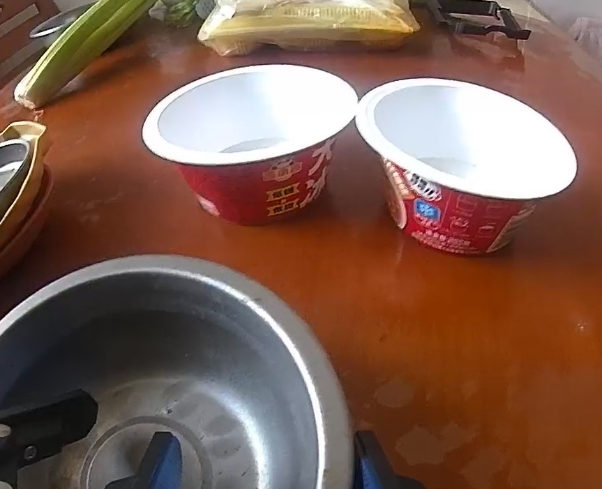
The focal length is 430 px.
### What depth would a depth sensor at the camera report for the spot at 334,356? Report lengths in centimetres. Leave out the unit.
16.8

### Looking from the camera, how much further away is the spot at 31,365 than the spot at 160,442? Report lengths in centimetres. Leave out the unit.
3.5

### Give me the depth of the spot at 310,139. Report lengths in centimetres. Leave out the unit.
18.1

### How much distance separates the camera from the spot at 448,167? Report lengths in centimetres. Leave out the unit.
24.1

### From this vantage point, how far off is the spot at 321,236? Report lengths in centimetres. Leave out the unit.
21.5

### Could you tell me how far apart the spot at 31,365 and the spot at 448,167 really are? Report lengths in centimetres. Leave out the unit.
23.5

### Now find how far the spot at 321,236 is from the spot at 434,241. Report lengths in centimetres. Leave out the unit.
5.6

